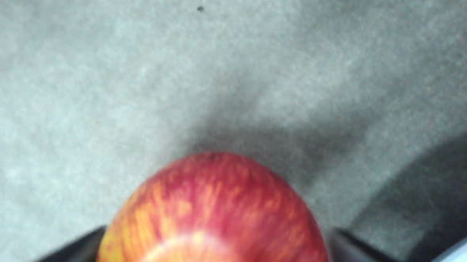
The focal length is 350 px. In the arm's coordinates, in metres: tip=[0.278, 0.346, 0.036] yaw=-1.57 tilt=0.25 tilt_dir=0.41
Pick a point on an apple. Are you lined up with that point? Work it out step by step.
Apple: at (212, 253)
Where the gripper would land: (221, 234)
Error right in the image ~ 0.002 m
Error up in the image ~ 0.009 m (as if seen from straight overhead; perspective puts the point's pixel below the landing spot)
Image right, in the arm's axes = (cos(yaw), sin(yaw)) = (cos(-1.57), sin(-1.57)) = (0.001, -1.000)
Image up, in the arm's axes = (-sin(yaw), cos(yaw)) = (1.000, 0.001)
Move = error right * image right + error up * image up = 0.002 * (0.001, -1.000) + 0.009 * (1.000, 0.001) = (0.009, -0.002) m
Target = tip + move = (0.278, 0.346) + (0.009, -0.002) = (0.287, 0.344) m
Length of the move = sqrt(0.009**2 + (-0.002)**2) = 0.009 m
Lined up (within 0.02 m)? 0.009 < 0.02, so yes
